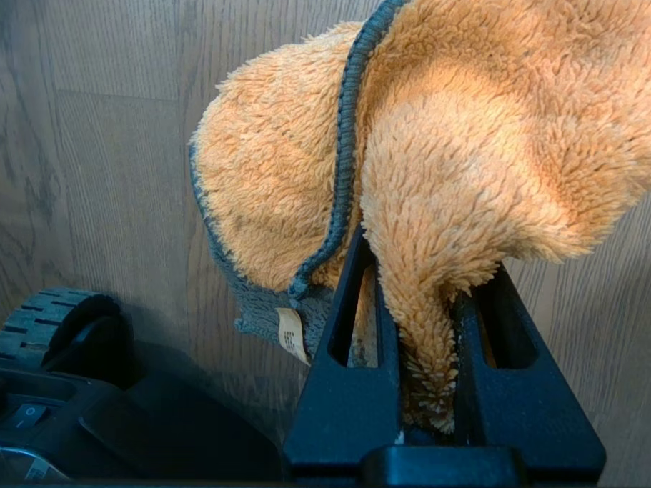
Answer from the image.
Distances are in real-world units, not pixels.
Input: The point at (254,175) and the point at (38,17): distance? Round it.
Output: The estimated distance from the point at (38,17) to the point at (254,175) is 47 centimetres.
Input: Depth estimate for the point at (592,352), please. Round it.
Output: From the look of it, the point at (592,352) is 47 centimetres from the camera.
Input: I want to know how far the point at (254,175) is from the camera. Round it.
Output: The range from the camera to the point at (254,175) is 12 centimetres.
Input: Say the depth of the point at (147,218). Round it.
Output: The point at (147,218) appears at a camera distance of 51 centimetres.
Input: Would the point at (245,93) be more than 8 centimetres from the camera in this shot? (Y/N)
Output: Y
